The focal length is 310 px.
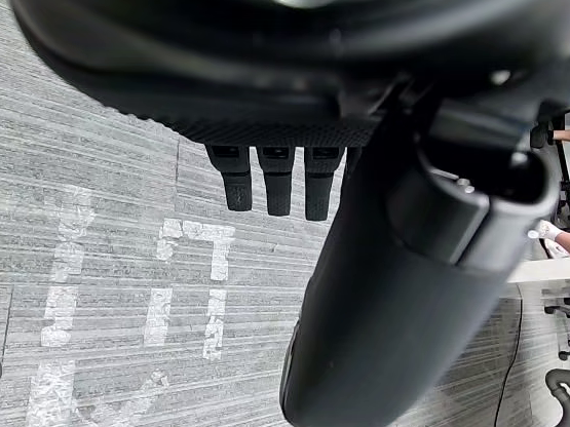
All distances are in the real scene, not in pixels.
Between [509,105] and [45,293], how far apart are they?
24.79 inches

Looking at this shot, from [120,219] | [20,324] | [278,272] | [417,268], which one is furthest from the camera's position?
[278,272]

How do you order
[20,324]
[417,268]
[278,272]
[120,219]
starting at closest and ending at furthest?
[417,268] < [20,324] < [120,219] < [278,272]

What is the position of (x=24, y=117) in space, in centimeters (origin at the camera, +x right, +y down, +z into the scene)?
(-41.9, -15.3, 52.2)

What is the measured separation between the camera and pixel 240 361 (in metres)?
0.662

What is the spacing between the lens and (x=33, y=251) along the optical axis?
1.619 feet

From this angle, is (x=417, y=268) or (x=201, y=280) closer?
(x=417, y=268)

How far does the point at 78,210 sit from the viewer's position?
1.769 feet

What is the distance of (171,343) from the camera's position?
0.587 m

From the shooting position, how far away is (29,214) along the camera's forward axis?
19.59 inches

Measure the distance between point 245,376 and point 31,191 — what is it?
528 mm

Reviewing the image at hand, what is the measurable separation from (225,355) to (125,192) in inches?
15.17

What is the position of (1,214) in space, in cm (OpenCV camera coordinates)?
(-42.4, 0.2, 47.8)

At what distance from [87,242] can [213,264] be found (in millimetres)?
229

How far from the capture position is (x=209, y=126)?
0.070m

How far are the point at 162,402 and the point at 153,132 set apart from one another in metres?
0.522

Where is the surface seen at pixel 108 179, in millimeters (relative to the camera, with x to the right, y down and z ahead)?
(-318, -61, 577)

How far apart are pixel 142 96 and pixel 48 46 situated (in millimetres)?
14

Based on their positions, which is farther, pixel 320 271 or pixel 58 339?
pixel 58 339

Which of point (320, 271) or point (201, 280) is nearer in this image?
point (320, 271)

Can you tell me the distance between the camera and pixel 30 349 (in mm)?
472

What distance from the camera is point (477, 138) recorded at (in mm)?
46

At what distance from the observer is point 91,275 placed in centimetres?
53.8
